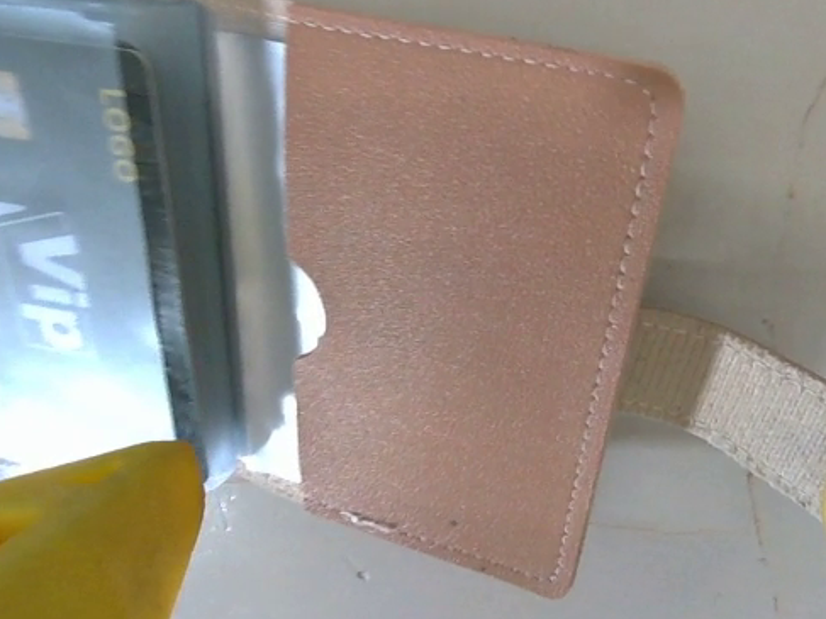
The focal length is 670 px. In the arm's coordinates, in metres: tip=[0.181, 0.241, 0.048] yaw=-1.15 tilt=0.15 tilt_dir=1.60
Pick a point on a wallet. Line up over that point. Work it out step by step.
Wallet: at (475, 178)
Spot straight below the gripper: (528, 401)
Offset right in the image ≈ -0.008 m
Offset up in the image ≈ 0.036 m
Image right, in the arm's axes = (cos(yaw), sin(yaw)) = (cos(-1.15), sin(-1.15)) = (0.408, -0.913)
Image up, in the arm's axes = (-sin(yaw), cos(yaw)) = (0.913, 0.408)
Move = offset right × image right + offset up × image up = -0.008 × (0.408, -0.913) + 0.036 × (0.913, 0.408) = (0.030, 0.022) m
New position = tip + move = (0.181, 0.241) + (0.030, 0.022) = (0.211, 0.263) m
Distance to move = √(0.030² + 0.022²) = 0.037 m
Already lined up (within 0.02 m)? 0.037 ≥ 0.02, so no
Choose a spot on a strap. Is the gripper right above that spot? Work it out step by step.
Strap: at (697, 375)
Spot straight below the gripper: (528, 401)
Offset right in the image ≈ 0.029 m
Offset up in the image ≈ 0.000 m
Image right, in the arm's axes = (cos(yaw), sin(yaw)) = (cos(-1.15), sin(-1.15)) = (0.408, -0.913)
Image up, in the arm's axes = (-sin(yaw), cos(yaw)) = (0.913, 0.408)
Move = offset right × image right + offset up × image up = 0.029 × (0.408, -0.913) + 0.000 × (0.913, 0.408) = (0.012, -0.026) m
New position = tip + move = (0.181, 0.241) + (0.012, -0.026) = (0.193, 0.215) m
Distance to move = √(0.012² + (-0.026)²) = 0.029 m
Lined up (within 0.02 m)? 0.029 ≥ 0.02, so no
